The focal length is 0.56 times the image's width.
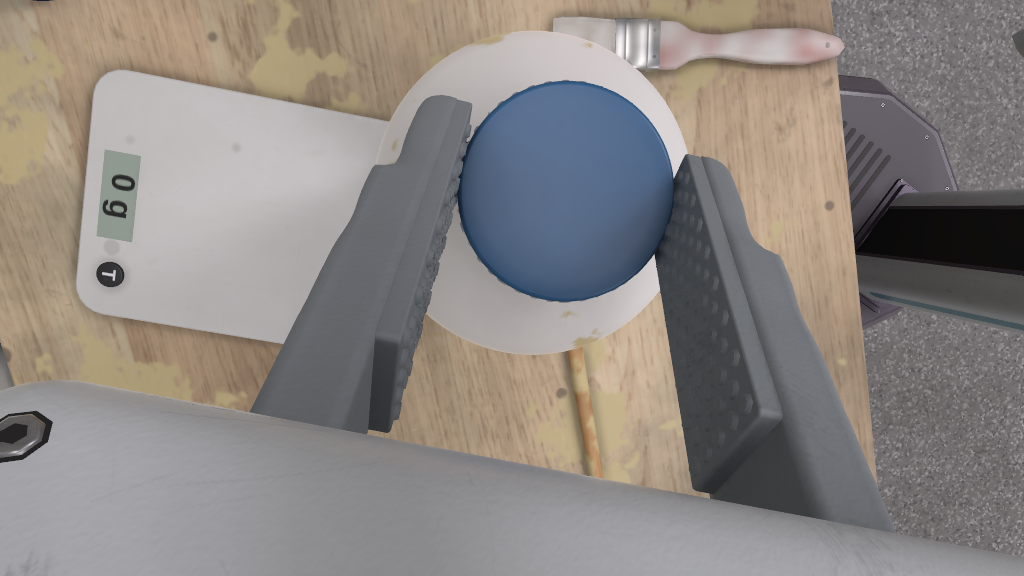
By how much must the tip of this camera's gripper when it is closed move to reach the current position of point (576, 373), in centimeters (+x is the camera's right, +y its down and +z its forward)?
(3.6, 9.9, 30.2)

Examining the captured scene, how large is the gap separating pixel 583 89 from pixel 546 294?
44mm

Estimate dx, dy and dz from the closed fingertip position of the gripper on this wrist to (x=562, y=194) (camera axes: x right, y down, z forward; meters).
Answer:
(-0.003, 0.014, -0.015)

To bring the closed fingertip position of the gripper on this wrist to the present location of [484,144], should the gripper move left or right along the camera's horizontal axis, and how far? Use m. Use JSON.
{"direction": "left", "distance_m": 0.019}

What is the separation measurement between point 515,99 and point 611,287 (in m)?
0.05

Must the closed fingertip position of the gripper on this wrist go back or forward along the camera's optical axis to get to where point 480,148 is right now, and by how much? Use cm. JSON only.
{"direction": "back", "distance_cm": 1.8}

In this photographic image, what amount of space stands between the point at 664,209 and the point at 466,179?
0.04 meters

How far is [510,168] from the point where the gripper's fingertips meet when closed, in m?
0.02

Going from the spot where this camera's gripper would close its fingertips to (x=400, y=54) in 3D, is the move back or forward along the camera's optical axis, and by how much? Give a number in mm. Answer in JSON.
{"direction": "forward", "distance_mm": 275}

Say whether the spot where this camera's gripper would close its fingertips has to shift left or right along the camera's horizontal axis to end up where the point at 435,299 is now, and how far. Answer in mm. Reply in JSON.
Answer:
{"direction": "left", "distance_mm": 38}

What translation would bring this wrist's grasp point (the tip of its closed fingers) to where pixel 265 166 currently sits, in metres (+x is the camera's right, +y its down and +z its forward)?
(-0.185, -0.050, 0.263)

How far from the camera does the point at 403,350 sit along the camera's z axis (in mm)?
79

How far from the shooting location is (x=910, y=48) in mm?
1329

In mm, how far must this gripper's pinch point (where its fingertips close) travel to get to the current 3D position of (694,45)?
330

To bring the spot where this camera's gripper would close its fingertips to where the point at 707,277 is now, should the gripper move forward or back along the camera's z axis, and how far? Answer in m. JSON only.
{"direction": "back", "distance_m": 0.039}

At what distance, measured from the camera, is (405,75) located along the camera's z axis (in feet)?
1.37

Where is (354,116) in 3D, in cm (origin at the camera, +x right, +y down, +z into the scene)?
(-10.9, -11.9, 40.3)

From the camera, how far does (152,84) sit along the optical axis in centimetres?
39.3

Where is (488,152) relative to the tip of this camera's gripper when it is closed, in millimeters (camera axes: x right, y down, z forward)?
(-19, 5, -18)

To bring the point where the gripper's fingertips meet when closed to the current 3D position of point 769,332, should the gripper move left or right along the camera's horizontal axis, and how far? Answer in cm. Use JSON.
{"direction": "right", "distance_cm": 2.5}
